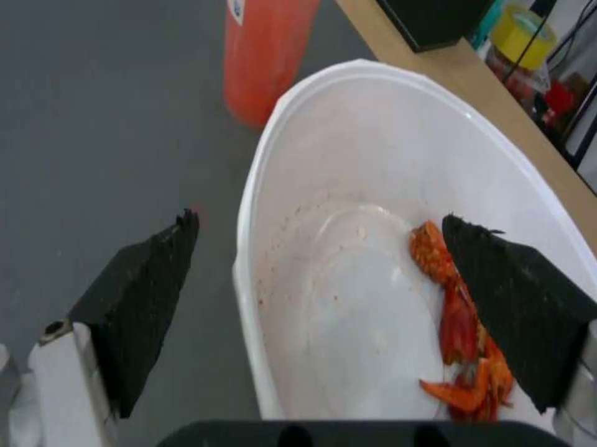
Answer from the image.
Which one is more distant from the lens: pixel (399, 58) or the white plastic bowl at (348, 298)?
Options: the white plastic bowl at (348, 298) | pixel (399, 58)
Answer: pixel (399, 58)
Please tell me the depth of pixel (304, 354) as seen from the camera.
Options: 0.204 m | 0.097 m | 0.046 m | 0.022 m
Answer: 0.204 m
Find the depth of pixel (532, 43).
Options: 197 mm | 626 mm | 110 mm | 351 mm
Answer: 626 mm
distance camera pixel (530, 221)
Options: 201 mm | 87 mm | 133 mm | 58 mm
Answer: 201 mm
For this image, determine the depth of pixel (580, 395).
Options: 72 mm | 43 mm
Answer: 72 mm
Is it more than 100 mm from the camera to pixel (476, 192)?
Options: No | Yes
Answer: Yes
